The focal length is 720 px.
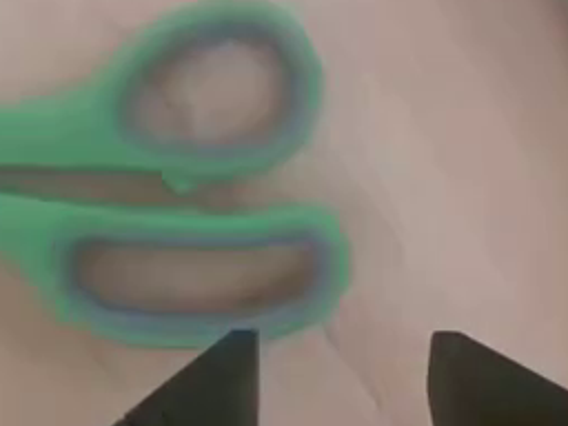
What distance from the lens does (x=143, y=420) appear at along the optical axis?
7.5cm

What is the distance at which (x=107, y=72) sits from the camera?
164mm

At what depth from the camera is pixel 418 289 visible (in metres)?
0.19

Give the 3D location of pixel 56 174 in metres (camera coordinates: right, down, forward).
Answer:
(-0.052, -0.009, 0.164)

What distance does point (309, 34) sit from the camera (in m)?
0.18

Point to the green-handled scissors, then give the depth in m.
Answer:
(61,129), 0.158 m

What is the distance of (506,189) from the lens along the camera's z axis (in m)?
0.19

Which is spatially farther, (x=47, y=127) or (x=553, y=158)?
(x=553, y=158)

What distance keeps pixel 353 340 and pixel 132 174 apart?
0.233 ft

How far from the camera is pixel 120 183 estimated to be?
0.17m

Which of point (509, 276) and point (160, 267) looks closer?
point (160, 267)

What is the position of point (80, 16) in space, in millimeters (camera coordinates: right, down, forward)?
(-46, -44, 164)

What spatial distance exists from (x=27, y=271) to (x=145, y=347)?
0.03 metres

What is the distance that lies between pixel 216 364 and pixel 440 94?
11.5 cm

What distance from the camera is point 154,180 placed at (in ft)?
0.56

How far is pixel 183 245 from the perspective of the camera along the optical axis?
168 mm

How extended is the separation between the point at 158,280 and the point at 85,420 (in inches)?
1.54
